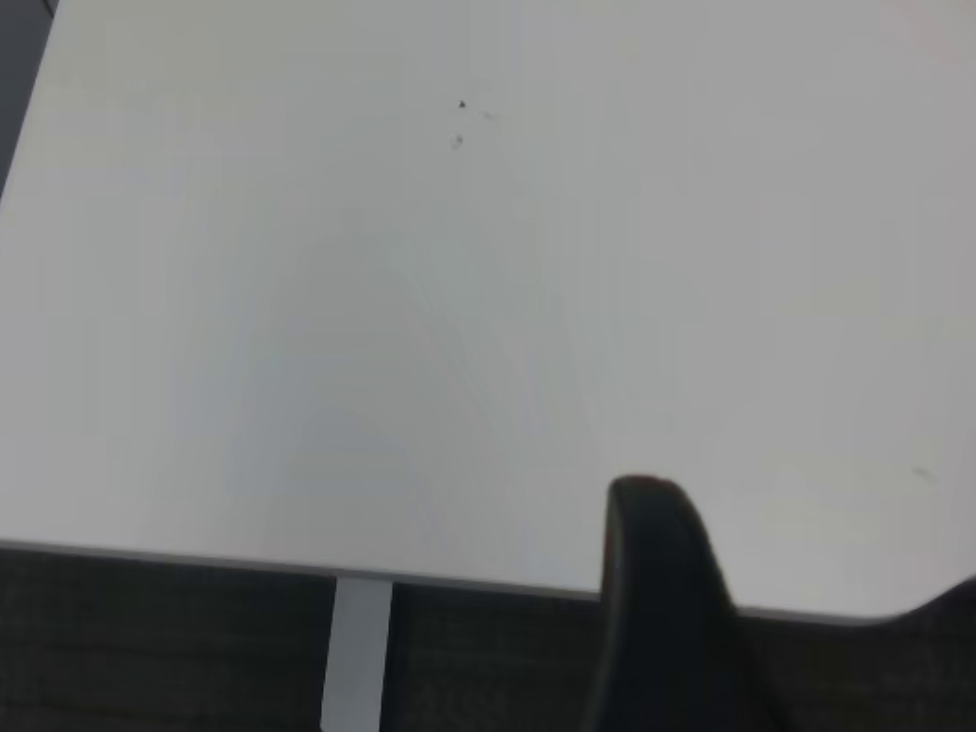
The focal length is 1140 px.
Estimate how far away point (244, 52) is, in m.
0.61
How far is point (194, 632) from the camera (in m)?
1.53
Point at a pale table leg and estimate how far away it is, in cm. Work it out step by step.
Pixel: (352, 699)
Edge pixels: (329, 653), (384, 659)
Size in the image = sqrt((384 - 329)^2 + (659 - 653)^2) = 55 px
Actual size ≈ 7.2 cm
Depth = focal length * actual size / size in the image = 1140 * 7.2 / 55 = 149.2 cm
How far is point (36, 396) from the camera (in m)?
0.53
